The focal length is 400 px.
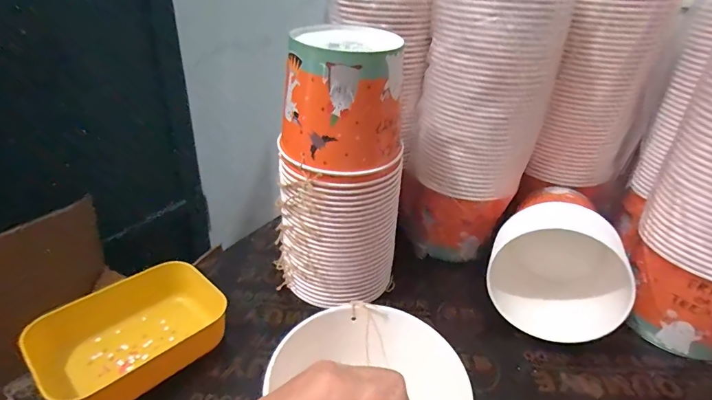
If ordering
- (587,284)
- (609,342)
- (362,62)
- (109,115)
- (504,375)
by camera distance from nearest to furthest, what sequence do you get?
(109,115)
(362,62)
(504,375)
(609,342)
(587,284)

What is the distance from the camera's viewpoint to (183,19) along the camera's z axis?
104.1 centimetres

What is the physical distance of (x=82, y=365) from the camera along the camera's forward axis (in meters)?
0.47

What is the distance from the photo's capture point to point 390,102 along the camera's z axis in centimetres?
44.8

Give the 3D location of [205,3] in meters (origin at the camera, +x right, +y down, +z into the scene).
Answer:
(-0.384, -0.499, 1.013)

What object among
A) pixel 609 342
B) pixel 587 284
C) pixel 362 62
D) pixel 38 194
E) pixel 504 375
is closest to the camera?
pixel 38 194

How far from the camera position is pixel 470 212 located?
622 millimetres

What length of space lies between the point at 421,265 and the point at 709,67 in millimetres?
460

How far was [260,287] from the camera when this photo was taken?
599mm

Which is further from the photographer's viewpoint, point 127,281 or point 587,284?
point 587,284

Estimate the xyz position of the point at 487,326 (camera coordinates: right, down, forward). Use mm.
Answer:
(186, 180, 564)

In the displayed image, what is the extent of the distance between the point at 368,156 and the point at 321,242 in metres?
0.13

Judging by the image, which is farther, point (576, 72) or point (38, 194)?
point (576, 72)

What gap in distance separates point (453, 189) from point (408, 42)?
224 millimetres

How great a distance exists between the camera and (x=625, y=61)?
555 millimetres

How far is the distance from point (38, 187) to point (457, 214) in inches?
20.41

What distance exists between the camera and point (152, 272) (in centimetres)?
53.7

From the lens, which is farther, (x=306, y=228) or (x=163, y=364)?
(x=306, y=228)

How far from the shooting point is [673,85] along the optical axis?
59.9cm

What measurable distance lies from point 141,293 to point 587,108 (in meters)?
0.69

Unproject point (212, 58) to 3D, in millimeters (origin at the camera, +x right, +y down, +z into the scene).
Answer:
(-442, -436, 1223)

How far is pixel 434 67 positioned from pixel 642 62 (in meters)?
0.29

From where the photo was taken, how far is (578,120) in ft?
1.97
